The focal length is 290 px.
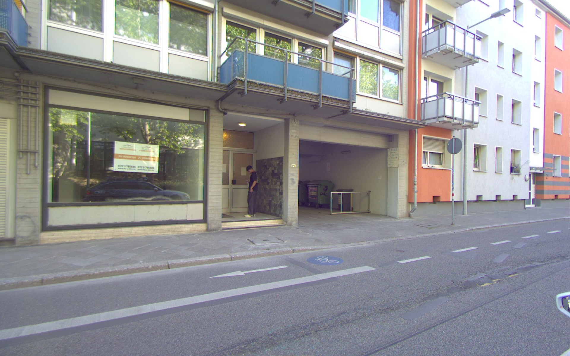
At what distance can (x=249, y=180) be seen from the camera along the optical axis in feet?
33.0

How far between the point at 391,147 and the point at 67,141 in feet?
41.2

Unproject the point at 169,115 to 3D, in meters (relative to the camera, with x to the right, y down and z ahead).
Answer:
(-3.11, -1.65, 7.73)

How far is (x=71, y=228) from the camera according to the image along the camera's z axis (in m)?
6.67

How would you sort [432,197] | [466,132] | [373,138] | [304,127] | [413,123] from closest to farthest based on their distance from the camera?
[304,127] → [413,123] → [373,138] → [432,197] → [466,132]

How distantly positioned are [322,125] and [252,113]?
2939 mm

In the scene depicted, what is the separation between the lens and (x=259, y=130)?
11245 mm

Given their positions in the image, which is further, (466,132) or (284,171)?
(466,132)

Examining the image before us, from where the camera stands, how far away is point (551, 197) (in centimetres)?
2010

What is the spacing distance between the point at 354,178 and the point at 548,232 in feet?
24.2

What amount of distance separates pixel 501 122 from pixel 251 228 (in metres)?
15.6

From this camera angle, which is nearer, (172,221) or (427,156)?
(172,221)

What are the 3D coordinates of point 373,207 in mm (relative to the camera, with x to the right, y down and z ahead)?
(3941, 1193, 13353)

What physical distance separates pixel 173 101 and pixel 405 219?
9.18 metres

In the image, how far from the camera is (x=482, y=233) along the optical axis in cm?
908

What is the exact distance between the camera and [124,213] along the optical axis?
23.7ft

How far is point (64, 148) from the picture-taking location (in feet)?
35.2

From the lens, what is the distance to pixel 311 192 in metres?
15.6

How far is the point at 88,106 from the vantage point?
22.4ft

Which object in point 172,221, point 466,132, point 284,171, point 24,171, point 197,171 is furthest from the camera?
point 466,132

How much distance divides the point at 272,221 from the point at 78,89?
6.13 m

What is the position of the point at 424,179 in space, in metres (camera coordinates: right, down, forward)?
(6.03, -0.04, 12.80)

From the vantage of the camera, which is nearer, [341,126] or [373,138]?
[341,126]
